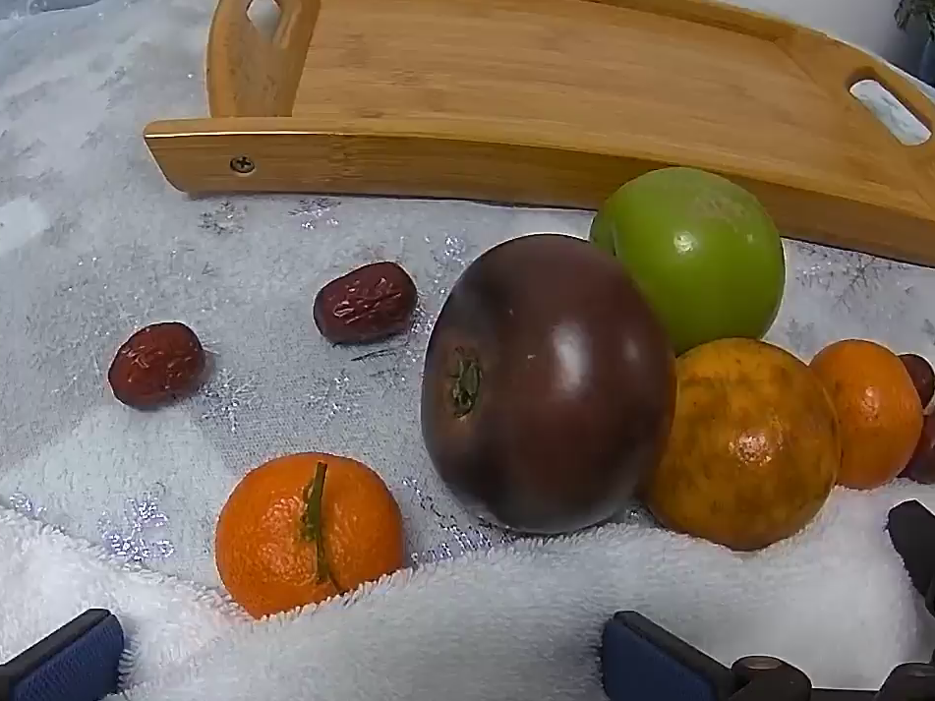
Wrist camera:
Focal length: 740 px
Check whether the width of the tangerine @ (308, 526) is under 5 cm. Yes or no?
Yes.

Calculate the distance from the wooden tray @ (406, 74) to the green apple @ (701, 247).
I'd say 17.4 cm.

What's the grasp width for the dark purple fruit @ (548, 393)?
My estimate is 5.4 cm.

